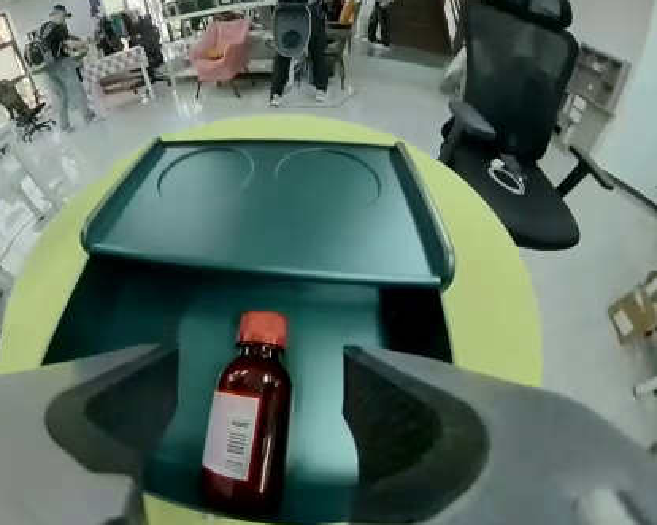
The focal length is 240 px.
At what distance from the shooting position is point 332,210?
158 millimetres

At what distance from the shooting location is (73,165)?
4.579ft

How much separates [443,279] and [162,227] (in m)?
0.175

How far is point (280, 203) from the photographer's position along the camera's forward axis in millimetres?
157

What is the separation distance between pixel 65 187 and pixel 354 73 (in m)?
3.639

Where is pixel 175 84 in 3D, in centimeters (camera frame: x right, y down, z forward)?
(-215.3, -267.1, 249.0)

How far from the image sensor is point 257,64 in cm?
235.9

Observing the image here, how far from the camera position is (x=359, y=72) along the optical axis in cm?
268.5

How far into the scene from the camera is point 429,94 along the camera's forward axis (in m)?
2.542

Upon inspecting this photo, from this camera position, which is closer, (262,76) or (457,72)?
(457,72)

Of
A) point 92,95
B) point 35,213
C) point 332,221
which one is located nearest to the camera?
point 332,221

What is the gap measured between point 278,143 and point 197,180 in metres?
0.082

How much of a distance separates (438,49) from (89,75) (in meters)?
5.590

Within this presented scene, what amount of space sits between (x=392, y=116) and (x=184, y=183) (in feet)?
7.942

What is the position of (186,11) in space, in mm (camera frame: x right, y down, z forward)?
(-1611, -3273, 1734)

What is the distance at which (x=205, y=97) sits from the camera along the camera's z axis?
216.5cm

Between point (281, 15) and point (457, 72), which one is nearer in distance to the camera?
point (281, 15)

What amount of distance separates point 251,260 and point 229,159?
0.353 feet

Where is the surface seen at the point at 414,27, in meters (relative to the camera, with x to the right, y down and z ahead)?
(1.860, -4.006, 3.188)

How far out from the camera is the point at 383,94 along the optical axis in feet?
7.800

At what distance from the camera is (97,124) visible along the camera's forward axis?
1862mm

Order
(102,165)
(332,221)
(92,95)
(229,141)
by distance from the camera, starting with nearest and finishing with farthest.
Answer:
(332,221), (229,141), (102,165), (92,95)
